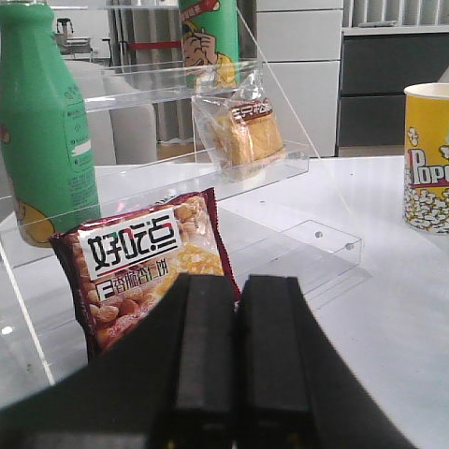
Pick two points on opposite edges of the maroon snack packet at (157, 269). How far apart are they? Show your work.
Real size ~ 13.7 cm
Edge pixels: (73, 296), (225, 248)
Size in pixels = sqrt((225 - 73)**2 + (296 - 248)**2) = 159 px
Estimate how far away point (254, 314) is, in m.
0.095
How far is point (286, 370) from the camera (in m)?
0.078
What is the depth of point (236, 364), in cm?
8.5
